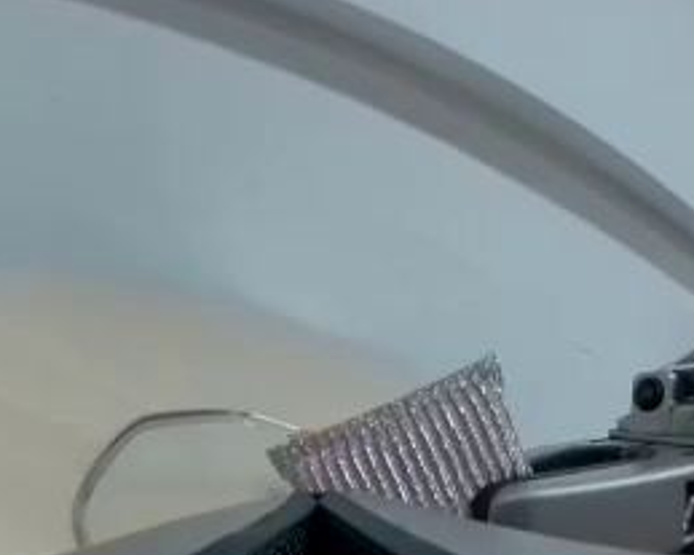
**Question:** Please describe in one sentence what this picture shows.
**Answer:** A close-up view from a gripper shows a shiny, ridged, pinkish-silver object beside a thin curved loop, with grey mechanical parts at the lower edge and right and a grey curved band crossing a pale background above.

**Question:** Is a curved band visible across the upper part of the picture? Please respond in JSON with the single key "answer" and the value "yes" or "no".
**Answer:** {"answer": "yes"}

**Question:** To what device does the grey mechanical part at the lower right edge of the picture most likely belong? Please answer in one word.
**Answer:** Gripper

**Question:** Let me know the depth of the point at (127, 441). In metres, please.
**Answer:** Close to 0.287 metres.

